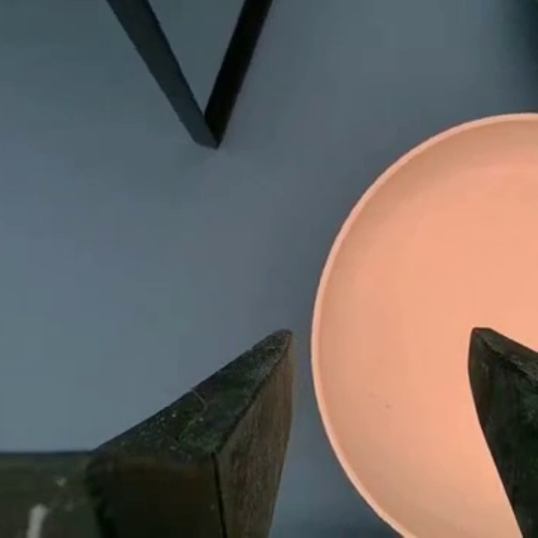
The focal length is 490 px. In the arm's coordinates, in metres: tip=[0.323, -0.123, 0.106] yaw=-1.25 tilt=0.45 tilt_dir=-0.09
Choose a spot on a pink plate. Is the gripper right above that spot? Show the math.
Pink plate: pixel (525, 232)
Where the gripper would land: (328, 334)
Error right in the picture ≈ 0.092 m
Error up in the picture ≈ 0.043 m
Picture right, in the arm's axes = (cos(yaw), sin(yaw)) = (cos(-1.25), sin(-1.25)) = (0.315, -0.949)
Picture up, in the arm's axes = (-sin(yaw), cos(yaw)) = (0.949, 0.315)
Move = error right × picture right + error up × picture up = 0.092 × (0.315, -0.949) + 0.043 × (0.949, 0.315) = (0.070, -0.074) m
New position = tip + move = (0.323, -0.123) + (0.070, -0.074) = (0.393, -0.197) m
Distance to move = √(0.070² + (-0.074)²) = 0.102 m
Lined up (within 0.02 m)? 0.102 ≥ 0.02, so no
